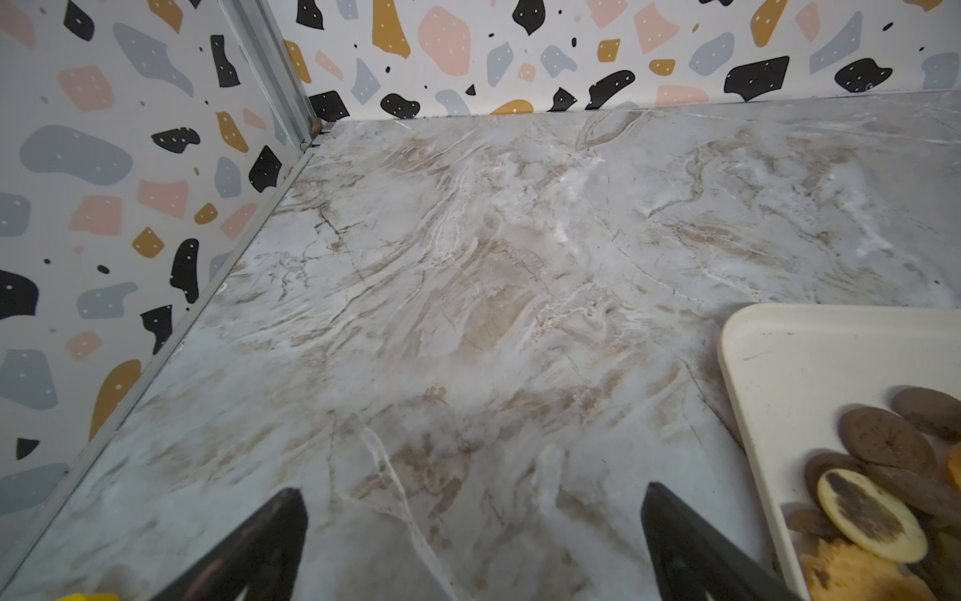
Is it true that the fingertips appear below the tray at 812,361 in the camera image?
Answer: yes
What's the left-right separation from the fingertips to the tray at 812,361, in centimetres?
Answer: 17.5 centimetres to the right
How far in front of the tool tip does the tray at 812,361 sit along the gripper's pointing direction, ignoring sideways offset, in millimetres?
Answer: 82 millimetres
